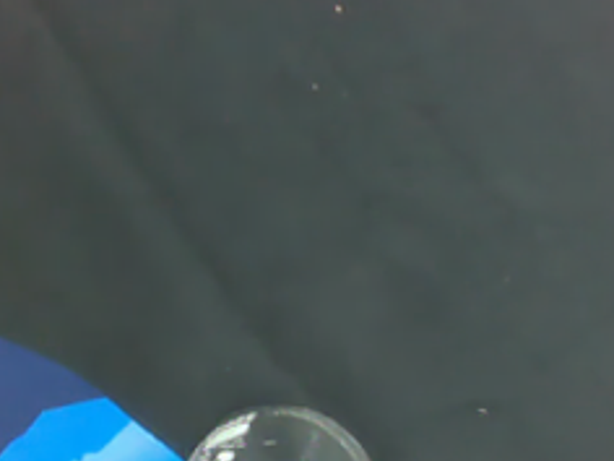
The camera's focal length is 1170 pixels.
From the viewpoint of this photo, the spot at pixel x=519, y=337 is eighteen inches away.
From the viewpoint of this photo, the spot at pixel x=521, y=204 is eighteen inches away.
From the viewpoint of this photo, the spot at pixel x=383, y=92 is seventeen inches away.
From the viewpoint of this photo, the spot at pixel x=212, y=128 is seventeen inches away.
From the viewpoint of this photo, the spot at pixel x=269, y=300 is eighteen inches away.
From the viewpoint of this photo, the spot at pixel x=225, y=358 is eighteen inches away.
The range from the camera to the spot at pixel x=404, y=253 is eighteen inches.
